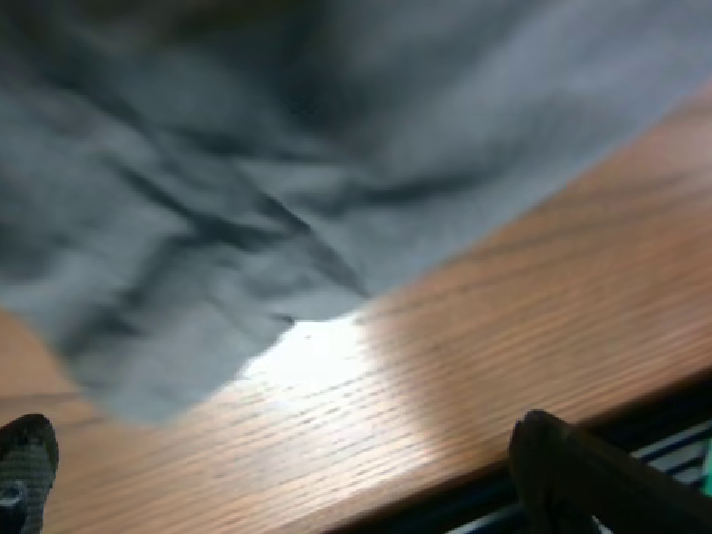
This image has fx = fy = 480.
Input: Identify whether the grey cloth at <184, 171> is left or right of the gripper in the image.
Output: Left.
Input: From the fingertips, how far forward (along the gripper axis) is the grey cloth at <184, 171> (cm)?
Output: Approximately 7.7 centimeters.
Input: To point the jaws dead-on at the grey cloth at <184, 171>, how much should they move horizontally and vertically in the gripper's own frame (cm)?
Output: Left 3.1 centimeters, up 3.3 centimeters.
